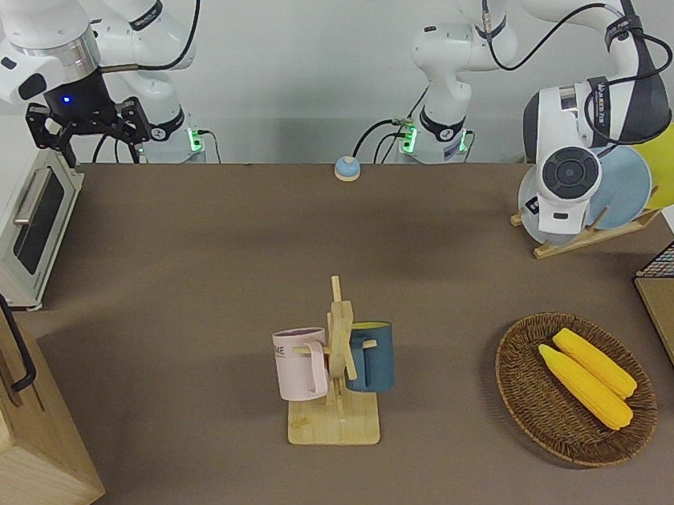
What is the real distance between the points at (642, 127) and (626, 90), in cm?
5.4
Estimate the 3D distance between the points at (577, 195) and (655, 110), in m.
0.145
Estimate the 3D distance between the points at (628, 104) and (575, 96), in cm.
6.6
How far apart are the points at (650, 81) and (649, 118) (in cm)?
4.9
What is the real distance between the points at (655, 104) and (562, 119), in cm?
11.1
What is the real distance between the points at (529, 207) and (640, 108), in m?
0.283
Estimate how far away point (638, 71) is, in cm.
67.2
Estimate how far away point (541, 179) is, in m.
0.699
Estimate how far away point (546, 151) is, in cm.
68.8
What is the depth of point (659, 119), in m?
0.664
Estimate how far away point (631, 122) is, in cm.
66.8
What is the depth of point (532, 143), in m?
0.729
